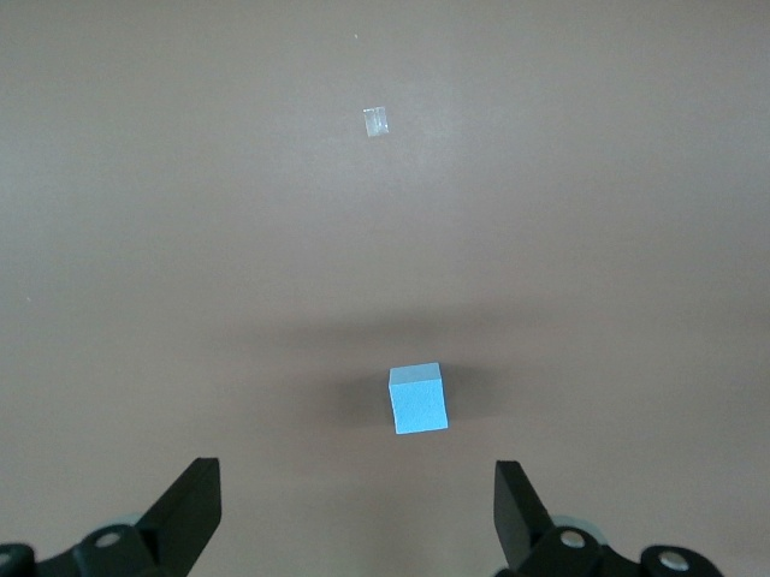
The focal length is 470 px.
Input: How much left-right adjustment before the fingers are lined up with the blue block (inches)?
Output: 1.7 right
